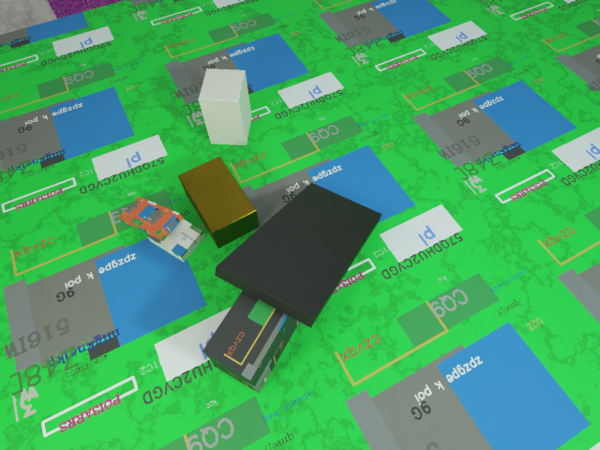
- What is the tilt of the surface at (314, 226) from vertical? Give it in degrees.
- 63 degrees
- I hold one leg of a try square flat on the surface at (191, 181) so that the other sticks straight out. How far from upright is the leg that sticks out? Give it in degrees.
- 0 degrees
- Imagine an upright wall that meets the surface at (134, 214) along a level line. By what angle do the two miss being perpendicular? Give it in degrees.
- 18 degrees
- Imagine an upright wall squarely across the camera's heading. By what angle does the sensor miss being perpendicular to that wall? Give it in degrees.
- 30 degrees
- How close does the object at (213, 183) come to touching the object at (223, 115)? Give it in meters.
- 0.060 m
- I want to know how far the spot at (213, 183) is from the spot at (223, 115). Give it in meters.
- 0.111 m
